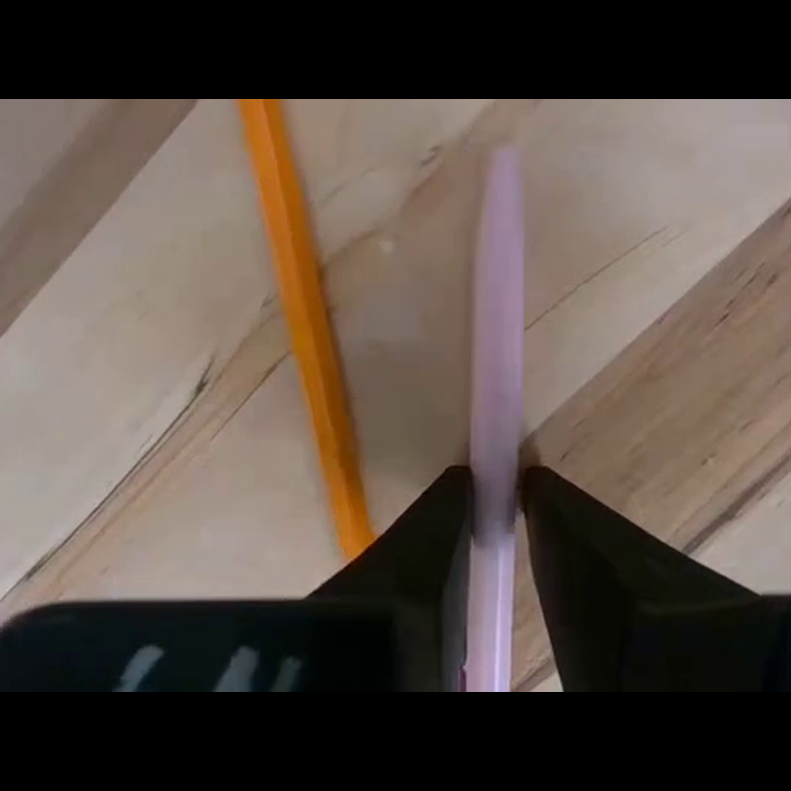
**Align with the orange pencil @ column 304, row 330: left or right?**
left

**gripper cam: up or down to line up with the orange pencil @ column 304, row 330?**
up

